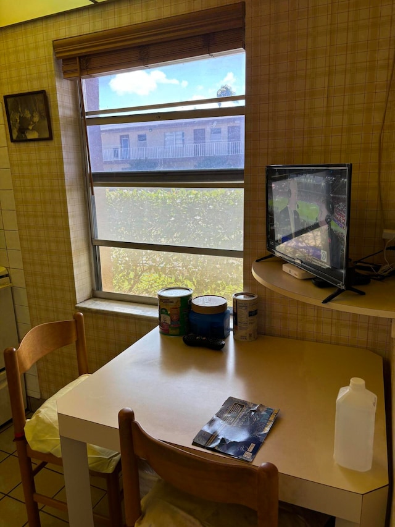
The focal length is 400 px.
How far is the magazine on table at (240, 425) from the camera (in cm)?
106.9
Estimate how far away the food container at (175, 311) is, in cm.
165.9
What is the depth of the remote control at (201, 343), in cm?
156.4
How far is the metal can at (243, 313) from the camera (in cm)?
159.5
